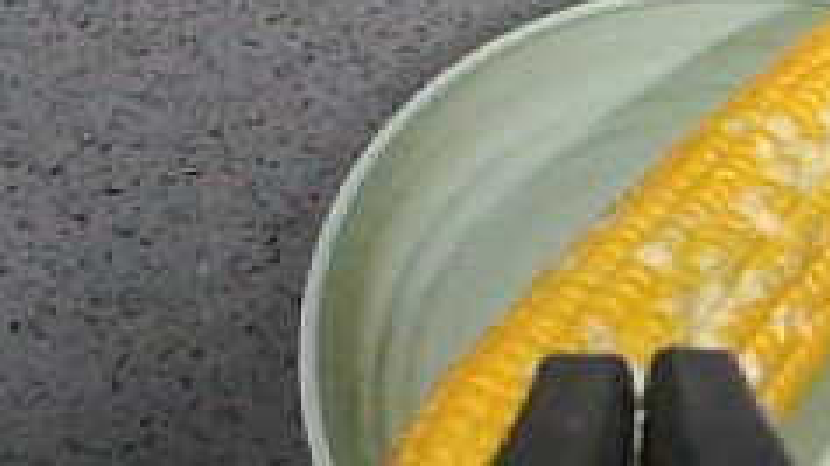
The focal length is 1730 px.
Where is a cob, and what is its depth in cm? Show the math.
Position in the image: (772, 222)
Opposite edges: (620, 198), (803, 387)
Size in pixels = √((803 − 620)² + (387 − 198)²) = 263 px
Real size ≈ 4.8 cm
Distance = focal length × real size / size in pixels = 1730 × 4.8 / 263 = 31.6 cm
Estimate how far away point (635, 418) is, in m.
0.116
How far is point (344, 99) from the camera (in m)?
0.395
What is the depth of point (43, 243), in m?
0.355
